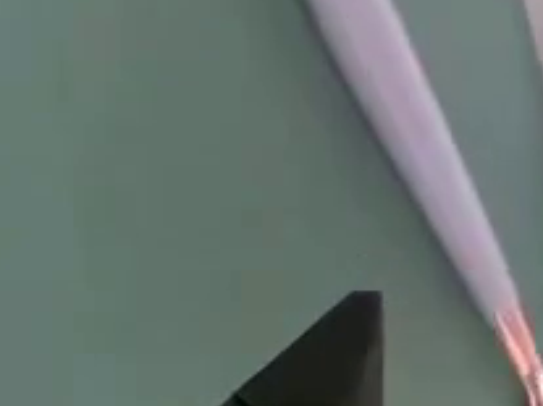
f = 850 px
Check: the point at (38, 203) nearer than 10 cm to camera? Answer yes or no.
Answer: no
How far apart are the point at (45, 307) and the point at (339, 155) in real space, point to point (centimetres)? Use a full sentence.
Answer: The 3D distance between the point at (45, 307) and the point at (339, 155) comes to 6.1 cm.
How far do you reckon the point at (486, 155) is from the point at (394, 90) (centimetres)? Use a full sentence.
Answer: The segment joining the point at (486, 155) and the point at (394, 90) has a length of 2.6 cm.
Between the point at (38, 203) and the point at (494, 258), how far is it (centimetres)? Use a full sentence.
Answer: The point at (38, 203) lies at a distance from the point at (494, 258) of about 8.8 cm.
